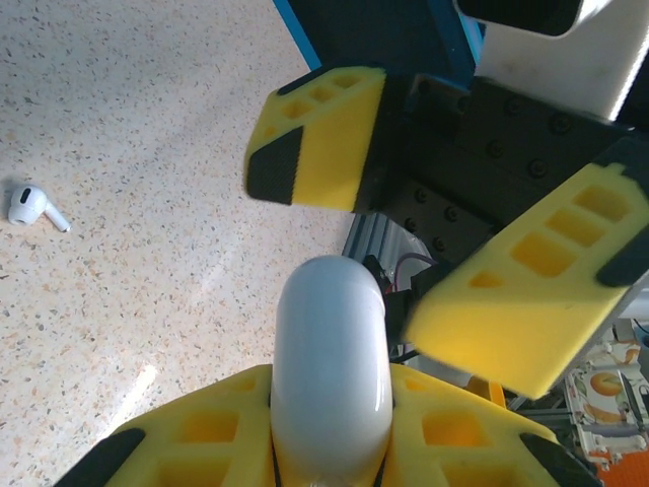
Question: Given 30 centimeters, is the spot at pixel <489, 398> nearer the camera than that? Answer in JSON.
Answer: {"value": false}

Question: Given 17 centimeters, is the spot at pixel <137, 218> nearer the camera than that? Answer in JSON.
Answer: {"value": false}

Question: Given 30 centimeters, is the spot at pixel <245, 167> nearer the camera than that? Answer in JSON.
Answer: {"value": true}

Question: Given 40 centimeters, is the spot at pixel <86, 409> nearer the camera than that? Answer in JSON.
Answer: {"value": true}

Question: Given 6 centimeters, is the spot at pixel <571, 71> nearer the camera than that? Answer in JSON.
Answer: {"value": false}

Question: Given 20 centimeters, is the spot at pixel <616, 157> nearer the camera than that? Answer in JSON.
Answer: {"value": true}

